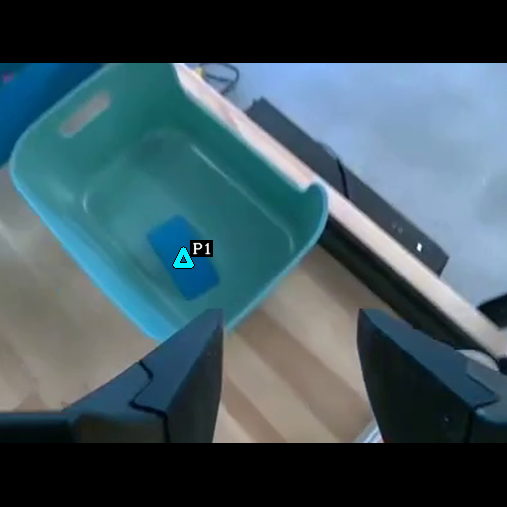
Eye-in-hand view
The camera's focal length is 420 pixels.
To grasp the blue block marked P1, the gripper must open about 1.4 in.
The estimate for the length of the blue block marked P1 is 2.7 in.
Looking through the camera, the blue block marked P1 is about 13.4 in away.
